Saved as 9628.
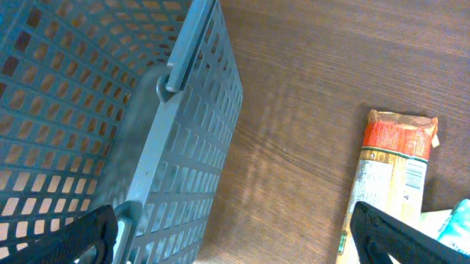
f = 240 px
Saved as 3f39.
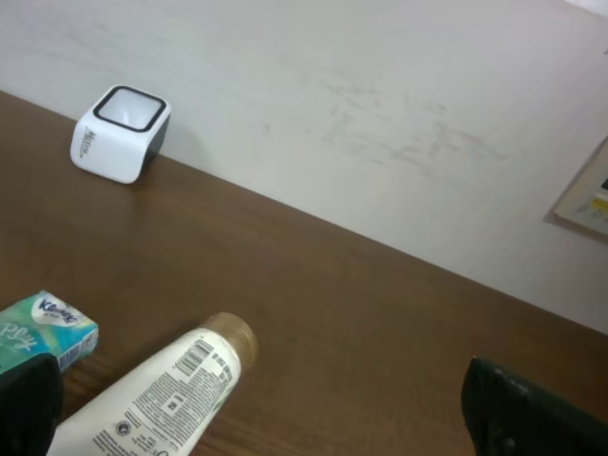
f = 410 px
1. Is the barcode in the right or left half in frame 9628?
Right
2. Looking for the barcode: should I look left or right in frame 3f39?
Left
